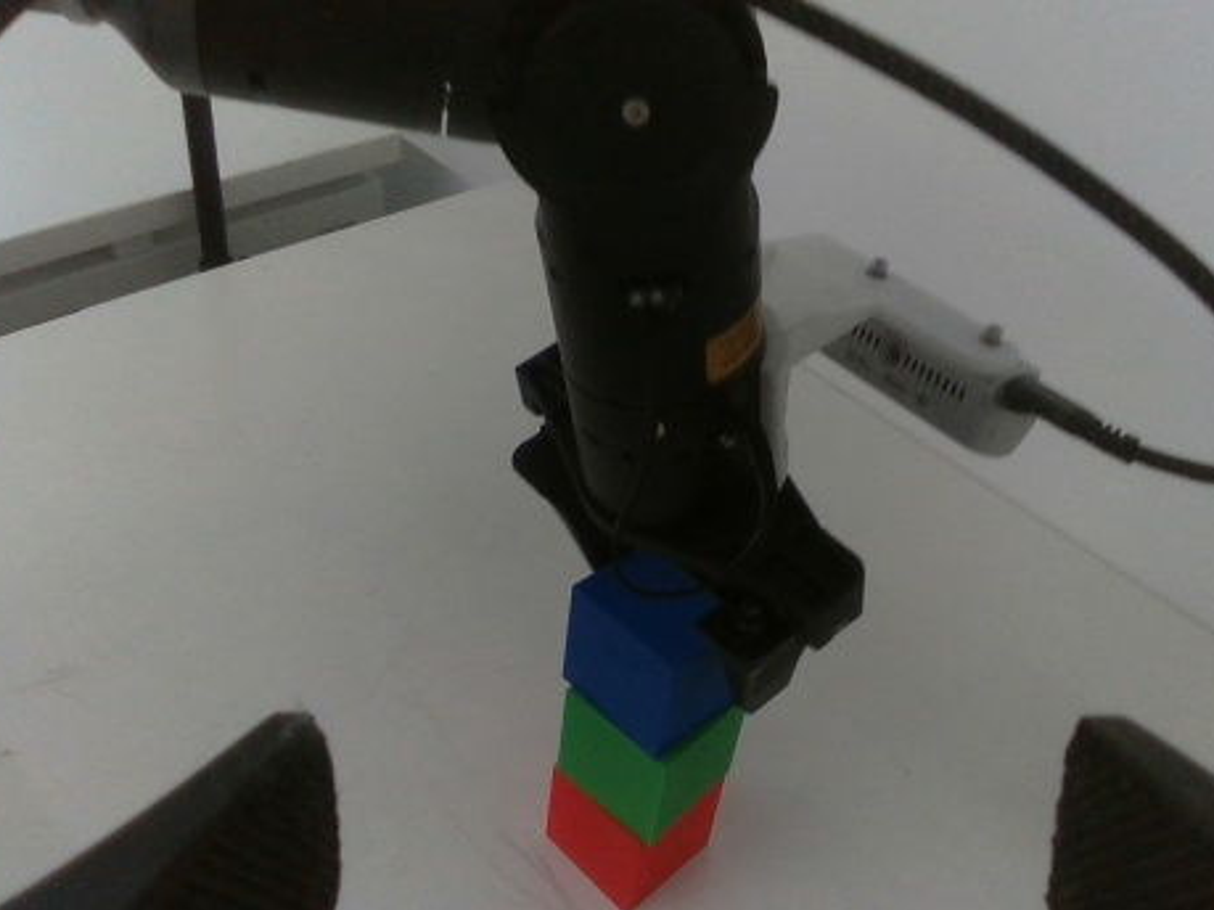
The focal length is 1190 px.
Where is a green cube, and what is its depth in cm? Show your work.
Position in the image: (644, 789)
Endpoints: (558, 761), (721, 779)
Size in pixels = sqrt((721 - 558)**2 + (779 - 761)**2) = 164 px
Actual size ~ 6.4 cm
Distance from the camera = focal length * actual size / size in pixels = 1190 * 6.4 / 164 = 46.4 cm
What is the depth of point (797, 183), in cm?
74.1
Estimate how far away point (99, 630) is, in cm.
56.8
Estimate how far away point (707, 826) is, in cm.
50.3
